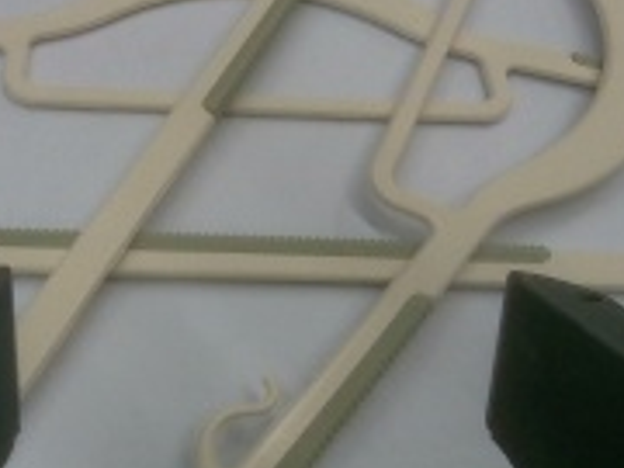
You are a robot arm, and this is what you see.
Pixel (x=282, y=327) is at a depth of 7.5 inches.
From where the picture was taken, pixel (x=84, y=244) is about 7.3 inches away.
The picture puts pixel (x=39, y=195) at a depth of 7.7 inches.
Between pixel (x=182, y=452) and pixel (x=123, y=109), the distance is 4.1 inches.
